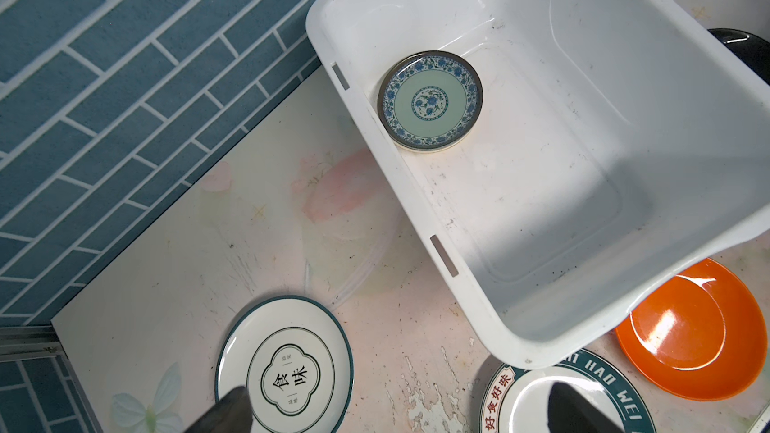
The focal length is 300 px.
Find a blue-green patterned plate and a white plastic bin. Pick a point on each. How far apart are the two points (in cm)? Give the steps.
Blue-green patterned plate: pixel (429, 104), depth ≈ 44.3 cm
White plastic bin: pixel (633, 155), depth ≈ 38.4 cm
Difference in the image plane ≈ 26.6 cm
Depth difference = 44.3 - 38.4 = 5.9 cm
Straight-line distance = √(difference in the image plane² + depth difference²) = √(26.6² + 5.9²) = 27.2 cm
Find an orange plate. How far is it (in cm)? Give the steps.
Location: (693, 335)
Edge pixels: (653, 382), (750, 294)
Apparent span = √((750 - 653)² + (382 - 294)²) = 131 px
True span ≈ 14.3 cm
Depth = focal length × true span / apparent span = 300 × 14.3 / 131 = 32.7 cm
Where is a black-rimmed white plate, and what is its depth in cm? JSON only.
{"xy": [284, 354], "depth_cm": 39.6}
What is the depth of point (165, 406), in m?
0.403
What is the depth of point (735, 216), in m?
0.258
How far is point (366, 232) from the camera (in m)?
0.427
